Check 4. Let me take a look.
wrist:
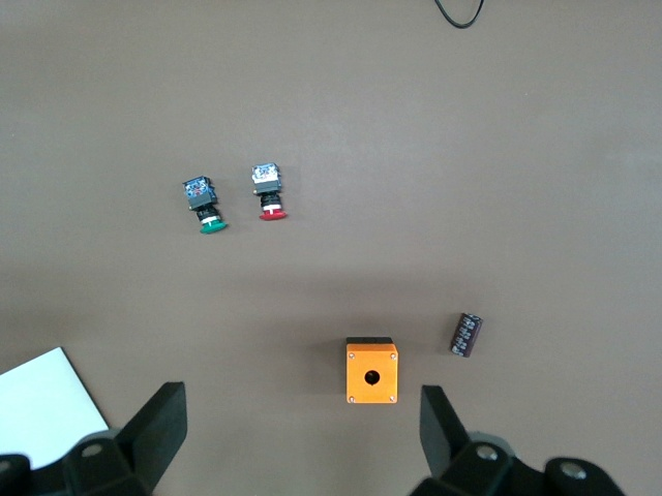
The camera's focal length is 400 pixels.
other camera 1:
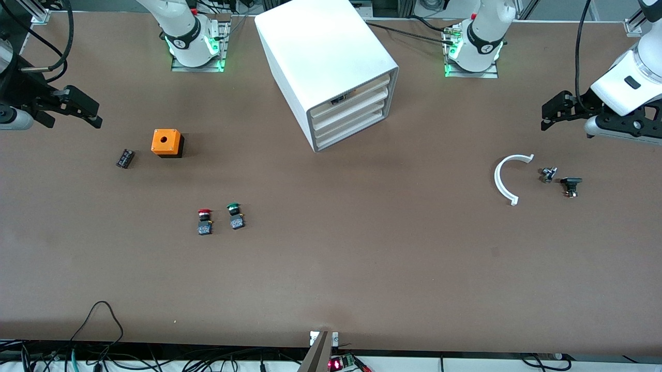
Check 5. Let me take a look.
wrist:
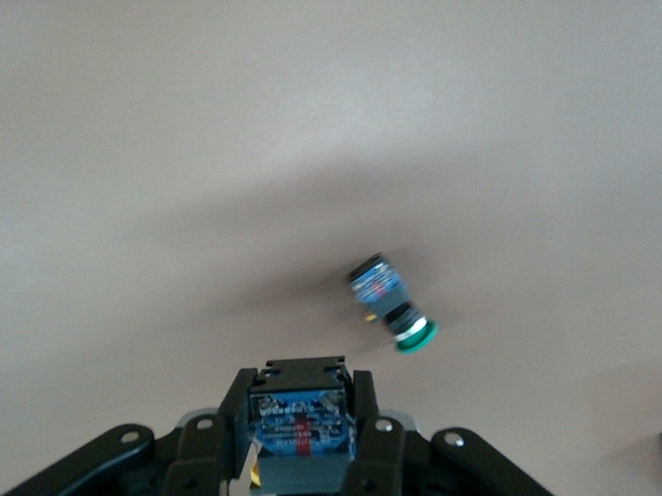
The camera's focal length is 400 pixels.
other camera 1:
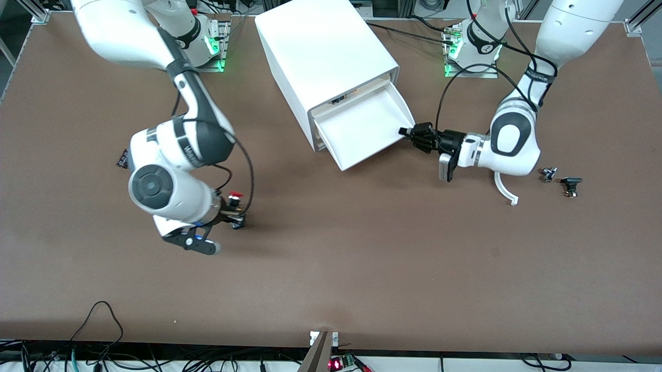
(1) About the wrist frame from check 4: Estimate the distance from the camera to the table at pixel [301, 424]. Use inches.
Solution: 25.4
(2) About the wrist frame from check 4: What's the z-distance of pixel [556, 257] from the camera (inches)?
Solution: 24.0
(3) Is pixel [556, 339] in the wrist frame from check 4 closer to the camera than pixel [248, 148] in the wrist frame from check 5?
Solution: No.
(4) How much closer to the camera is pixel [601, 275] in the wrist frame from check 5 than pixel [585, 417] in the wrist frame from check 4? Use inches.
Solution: 11.8
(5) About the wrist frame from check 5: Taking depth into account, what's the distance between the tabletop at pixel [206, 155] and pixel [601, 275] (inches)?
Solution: 13.6
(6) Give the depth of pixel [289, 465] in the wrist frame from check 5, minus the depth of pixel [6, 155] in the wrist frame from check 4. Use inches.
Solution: -18.4
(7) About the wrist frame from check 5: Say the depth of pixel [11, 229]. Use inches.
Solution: 13.2
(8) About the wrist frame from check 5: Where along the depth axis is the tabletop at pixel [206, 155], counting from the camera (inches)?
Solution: 12.6
